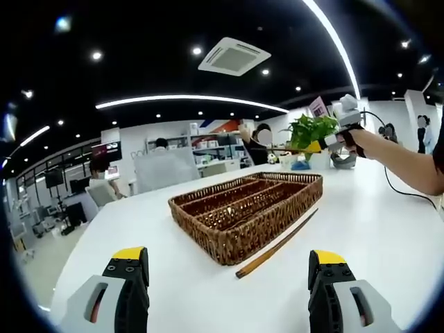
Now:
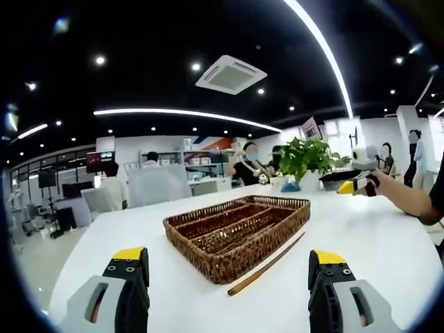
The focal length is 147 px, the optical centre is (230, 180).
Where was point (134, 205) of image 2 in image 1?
[141, 192]
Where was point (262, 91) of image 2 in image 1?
[267, 71]
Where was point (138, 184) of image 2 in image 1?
[145, 171]
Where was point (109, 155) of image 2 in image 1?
[115, 145]
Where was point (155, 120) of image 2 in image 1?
[160, 107]
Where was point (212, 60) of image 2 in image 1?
[213, 42]
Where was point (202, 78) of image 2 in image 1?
[204, 61]
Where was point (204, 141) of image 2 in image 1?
[211, 125]
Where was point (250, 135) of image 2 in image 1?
[257, 117]
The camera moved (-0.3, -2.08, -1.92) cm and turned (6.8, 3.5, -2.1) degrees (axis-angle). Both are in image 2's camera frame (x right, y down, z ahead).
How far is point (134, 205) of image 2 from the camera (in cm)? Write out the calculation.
Same point in image 1: (141, 192)
Lens distortion: too large to triangulate
Depth ≈ 81.4 cm
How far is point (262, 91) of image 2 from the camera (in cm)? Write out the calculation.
Same point in image 1: (267, 71)
Lens distortion: too large to triangulate
Depth ≈ 301.0 cm
